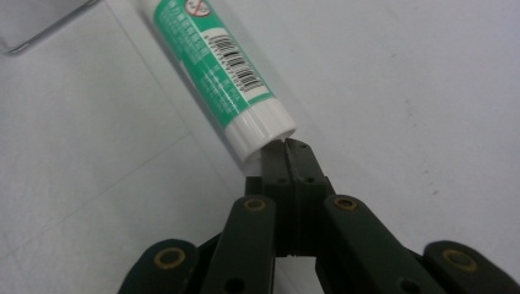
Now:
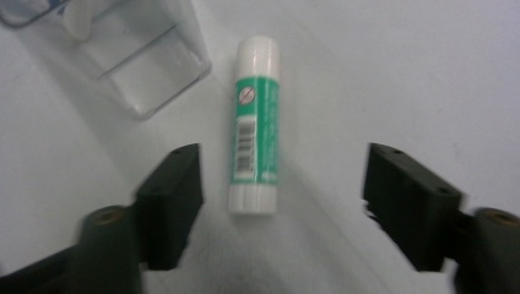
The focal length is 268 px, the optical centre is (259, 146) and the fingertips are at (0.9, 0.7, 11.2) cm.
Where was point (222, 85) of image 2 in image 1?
[117, 16]
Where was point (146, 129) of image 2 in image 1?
[19, 67]
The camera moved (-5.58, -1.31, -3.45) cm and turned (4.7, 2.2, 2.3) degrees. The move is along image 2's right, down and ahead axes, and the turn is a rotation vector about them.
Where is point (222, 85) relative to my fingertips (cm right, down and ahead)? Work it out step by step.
Same point in image 1: (117, 16)
Lens distortion: small
Corrected for the turn = (117, 16) rotated by (-4.7, -2.2, -2.3) degrees = (104, 46)
Shift in x = 104 − 222 = -118 px
Pixels from centre = 104 − 259 = -155 px
Depth = (focal length × move right − pixels from centre × move ahead) ÷ shift = (268 × (-5.58) − (-155) × (-3.45)) ÷ (-118) = (-1495.44 − 534.75) ÷ (-118) = -2030.19 ÷ (-118) = 17.2 cm
Right of the camera = (x − centre x) × depth ÷ focal length = (222 − 259) × 17.2 ÷ 268 = -2.4 cm
Down from the camera = (y − centre y) × depth ÷ focal length = (85 − 146) × 17.2 ÷ 268 = -3.9 cm
From the fingertips = (right, down, depth) − fingertips = (-2.4, -3.9, 17.2) − (0.9, 0.7, 11.2) = (-3.3, -4.6, 6.0) cm
Would closing now pinch that exact spot? no
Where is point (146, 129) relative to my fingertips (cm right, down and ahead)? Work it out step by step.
Same point in image 1: (19, 67)
Lens distortion: small
Corrected for the turn = (19, 67) rotated by (-4.7, -2.2, -2.3) degrees = (2, 98)
Shift in x = 2 − 146 = -144 px
Pixels from centre = 2 − 259 = -257 px
Depth = (focal length × move right − pixels from centre × move ahead) ÷ shift = (268 × (-5.58) − (-257) × (-3.45)) ÷ (-144) = (-1495.44 − 886.65) ÷ (-144) = -2382.09 ÷ (-144) = 16.5 cm
Right of the camera = (x − centre x) × depth ÷ focal length = (146 − 259) × 16.5 ÷ 268 = -7.0 cm
Down from the camera = (y − centre y) × depth ÷ focal length = (129 − 146) × 16.5 ÷ 268 = -1.0 cm
From the fingertips = (right, down, depth) − fingertips = (-7.0, -1.0, 16.5) − (0.9, 0.7, 11.2) = (-7.9, -1.7, 5.3) cm
Would closing now pinch that exact spot? no
